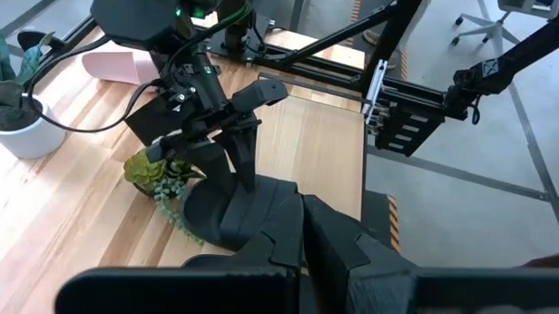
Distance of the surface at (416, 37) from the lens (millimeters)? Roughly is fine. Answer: 2677 millimetres
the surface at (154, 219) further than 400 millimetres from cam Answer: Yes
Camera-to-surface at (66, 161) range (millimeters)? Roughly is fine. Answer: 552 millimetres
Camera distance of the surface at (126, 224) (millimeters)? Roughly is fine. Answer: 505 millimetres
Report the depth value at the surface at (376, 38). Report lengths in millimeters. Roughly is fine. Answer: 761 millimetres
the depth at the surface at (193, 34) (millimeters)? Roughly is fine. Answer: 272 millimetres
